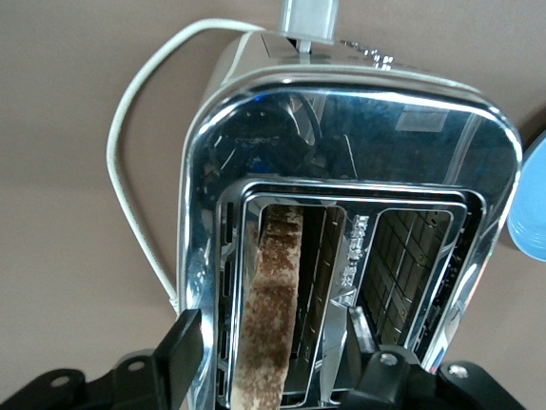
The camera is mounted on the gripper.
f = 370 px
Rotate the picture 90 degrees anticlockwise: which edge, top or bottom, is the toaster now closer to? top
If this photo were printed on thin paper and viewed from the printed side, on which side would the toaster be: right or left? right
